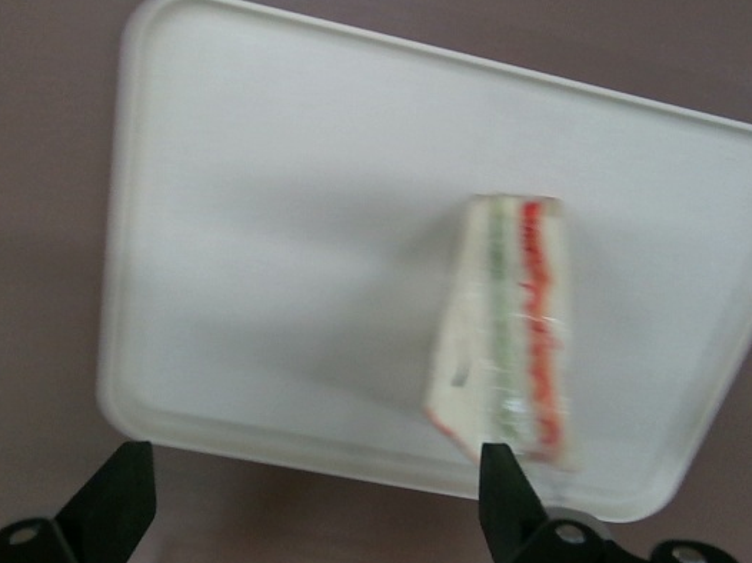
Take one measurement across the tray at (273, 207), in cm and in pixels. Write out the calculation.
Physical size ≈ 39.4 cm
Edge pixels: (111, 201), (745, 353)
Size in pixels = √((745 - 111)² + (353 - 201)²) = 652 px
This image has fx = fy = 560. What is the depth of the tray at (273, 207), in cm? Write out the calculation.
Depth = focal length × physical size / size in pixels = 560 × 39.4 / 652 = 33.8 cm
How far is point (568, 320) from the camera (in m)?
0.339
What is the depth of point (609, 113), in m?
0.298
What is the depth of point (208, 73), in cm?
28.8
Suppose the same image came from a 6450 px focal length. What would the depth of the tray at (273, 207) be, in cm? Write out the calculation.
Depth = focal length × physical size / size in pixels = 6450 × 39.4 / 652 = 389.8 cm
